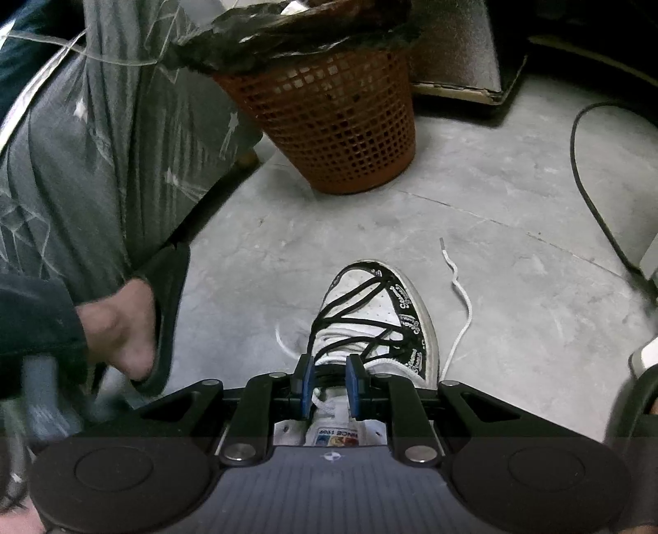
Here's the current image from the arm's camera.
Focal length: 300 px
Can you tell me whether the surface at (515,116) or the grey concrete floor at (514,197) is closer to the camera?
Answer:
The grey concrete floor at (514,197) is in front.
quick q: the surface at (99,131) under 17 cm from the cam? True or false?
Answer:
false
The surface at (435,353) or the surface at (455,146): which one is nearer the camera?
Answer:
The surface at (435,353), I think.
